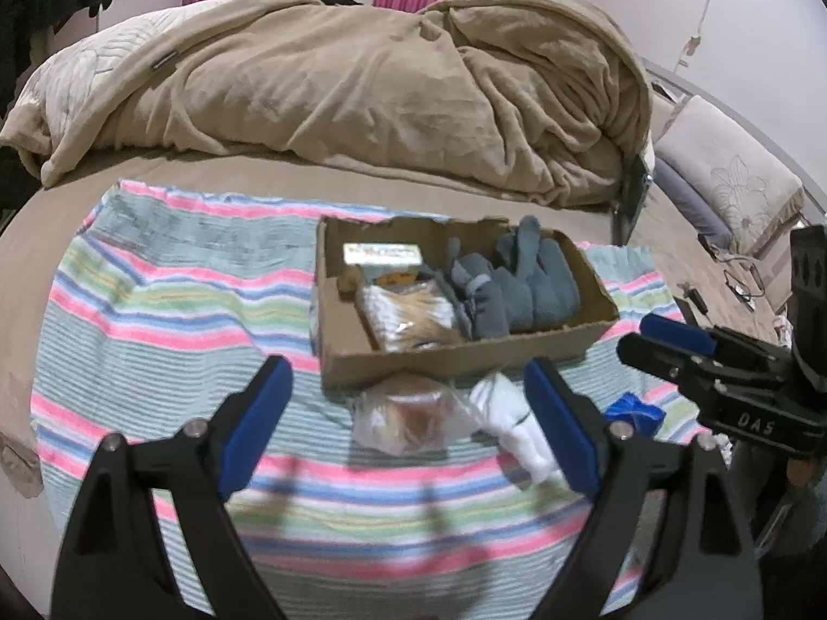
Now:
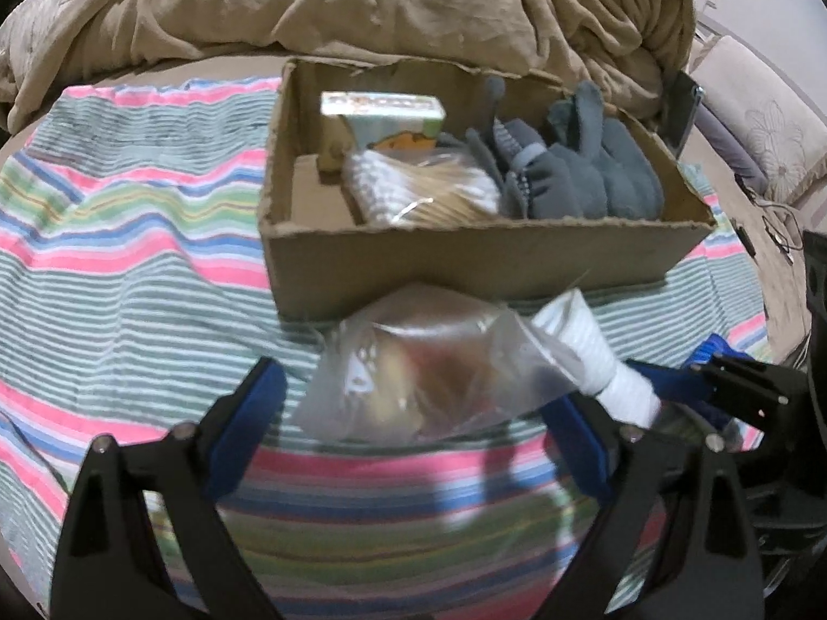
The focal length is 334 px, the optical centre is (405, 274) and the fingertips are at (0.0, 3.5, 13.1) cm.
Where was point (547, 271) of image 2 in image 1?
[480, 363]
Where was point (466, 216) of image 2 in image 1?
[433, 330]
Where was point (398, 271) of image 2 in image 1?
[394, 367]
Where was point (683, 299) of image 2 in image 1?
[603, 368]
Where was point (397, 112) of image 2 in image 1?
[392, 260]
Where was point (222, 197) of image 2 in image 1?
[273, 305]
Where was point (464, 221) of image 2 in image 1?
[432, 333]
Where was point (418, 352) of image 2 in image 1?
[404, 409]
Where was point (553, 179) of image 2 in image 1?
[490, 303]
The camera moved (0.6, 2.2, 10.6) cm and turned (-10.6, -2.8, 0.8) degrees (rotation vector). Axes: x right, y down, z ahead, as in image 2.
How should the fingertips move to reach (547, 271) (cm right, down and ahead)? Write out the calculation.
In image 1: (480, 363)
Lens distortion: too large to triangulate
Depth by eye ≈ 13.4 cm
Right of the camera ≈ 6.1 cm
Down from the camera ≈ -0.1 cm
Offset = (right, down, depth) - fingertips = (6.1, -0.1, 13.4) - (0.0, 3.5, 13.1) = (6.1, -3.6, 0.3) cm
Between the fingers? no
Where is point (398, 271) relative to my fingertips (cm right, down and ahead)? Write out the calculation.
In image 1: (394, 367)
Lens distortion: too large to triangulate
Depth by eye ≈ 11.1 cm
Right of the camera = (x - centre x) × depth / focal length = (398 - 405) × 11.1 / 334 = -0.2 cm
Down from the camera = (y - centre y) × depth / focal length = (271 - 274) × 11.1 / 334 = -0.1 cm
Offset = (right, down, depth) - fingertips = (-0.2, -0.1, 11.1) - (0.0, 3.5, 13.1) = (-0.2, -3.6, -2.0) cm
Between the fingers? no
